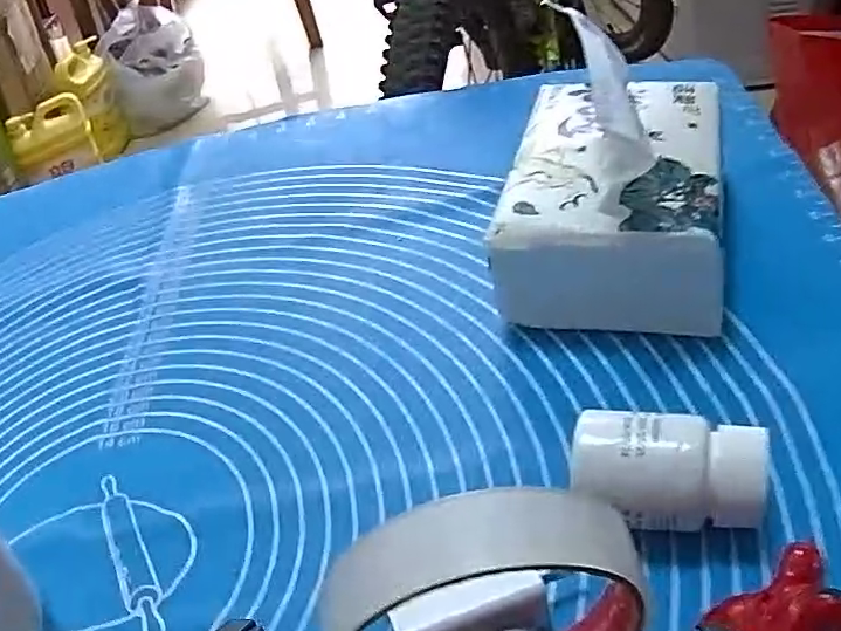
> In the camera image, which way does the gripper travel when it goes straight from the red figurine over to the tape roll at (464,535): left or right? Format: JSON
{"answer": "left"}
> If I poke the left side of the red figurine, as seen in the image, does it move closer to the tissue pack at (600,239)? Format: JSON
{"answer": "no"}
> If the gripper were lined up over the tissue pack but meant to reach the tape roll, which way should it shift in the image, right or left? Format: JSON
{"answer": "left"}
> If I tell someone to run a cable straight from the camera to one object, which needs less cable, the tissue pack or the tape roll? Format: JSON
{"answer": "the tape roll"}
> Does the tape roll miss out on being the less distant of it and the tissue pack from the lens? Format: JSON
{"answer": "no"}
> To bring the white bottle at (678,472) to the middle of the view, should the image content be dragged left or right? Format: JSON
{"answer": "left"}
